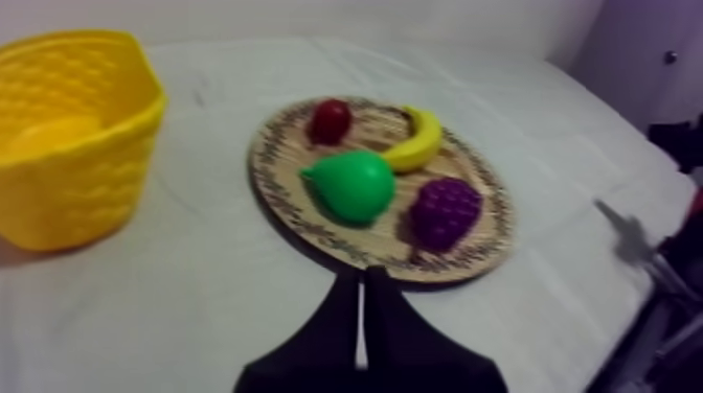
How wide is one of the grapes where the fingers would close on it? Answer: The true width of one of the grapes is 61 mm.
Determine whether the basket or the board is closer to the camera. Answer: In this photo, of the basket and the board, the one closer to the camera is the basket.
